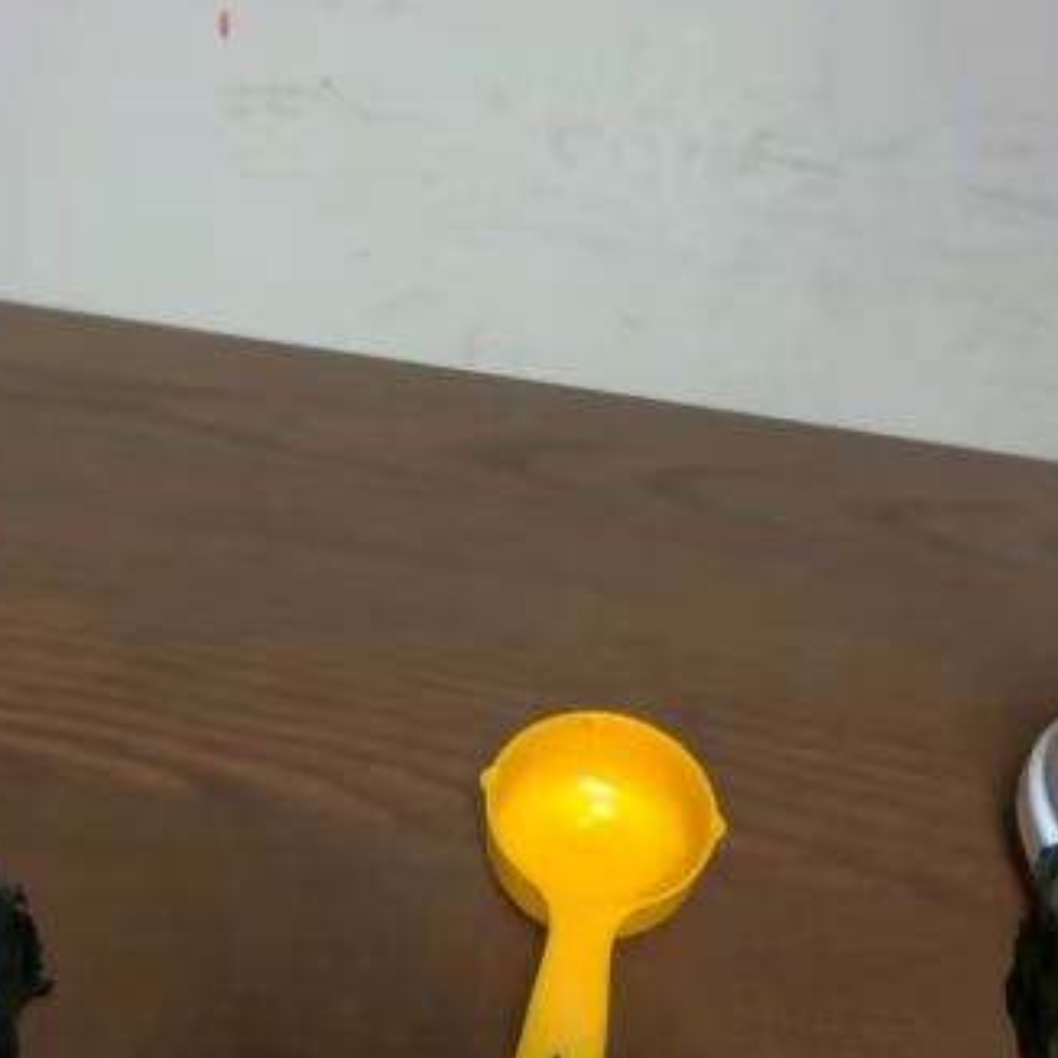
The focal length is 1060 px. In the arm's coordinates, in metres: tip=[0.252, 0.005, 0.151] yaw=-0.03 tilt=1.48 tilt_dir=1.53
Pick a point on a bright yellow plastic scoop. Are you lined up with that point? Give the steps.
Bright yellow plastic scoop: at (602, 809)
Spot straight below the gripper: below the picture
Gap right in the picture ≈ 0.039 m
Gap up in the picture ≈ 0.168 m
Picture right, in the arm's axes = (cos(yaw), sin(yaw)) = (cos(-0.03), sin(-0.03)) = (1.000, -0.030)
Picture up, in the arm's axes = (-sin(yaw), cos(yaw)) = (0.030, 1.000)
Move = gap right × picture right + gap up × picture up = 0.039 × (1.000, -0.030) + 0.168 × (0.030, 1.000) = (0.044, 0.167) m
Target = tip + move = (0.252, 0.005) + (0.044, 0.167) = (0.296, 0.172) m
Distance to move = √(0.044² + 0.167²) = 0.173 m
Lined up (within 0.02 m)? 0.173 ≥ 0.02, so no
